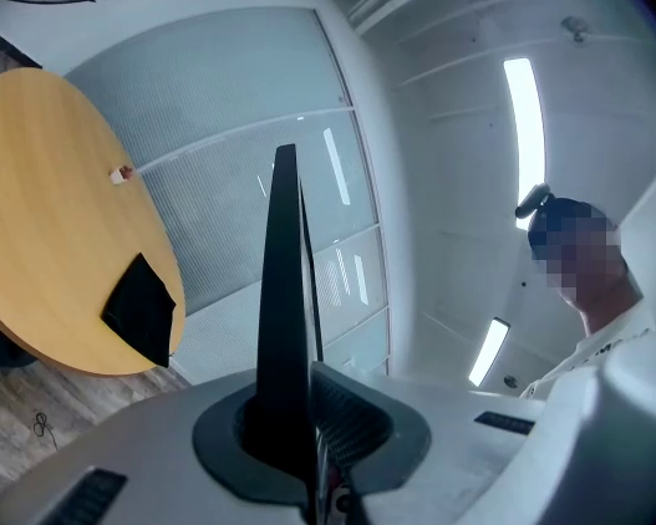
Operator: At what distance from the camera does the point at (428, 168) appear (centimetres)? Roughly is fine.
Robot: Depth: 212 centimetres.
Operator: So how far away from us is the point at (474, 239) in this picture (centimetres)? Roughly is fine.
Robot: The point at (474, 239) sits about 222 centimetres away.
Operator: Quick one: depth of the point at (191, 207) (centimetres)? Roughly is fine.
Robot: Looks like 106 centimetres.
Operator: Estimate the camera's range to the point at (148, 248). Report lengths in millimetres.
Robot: Roughly 552 millimetres.
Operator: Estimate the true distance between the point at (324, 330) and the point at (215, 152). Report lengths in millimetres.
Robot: Around 1899 millimetres, point to point.
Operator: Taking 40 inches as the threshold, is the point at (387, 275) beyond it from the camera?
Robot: Yes
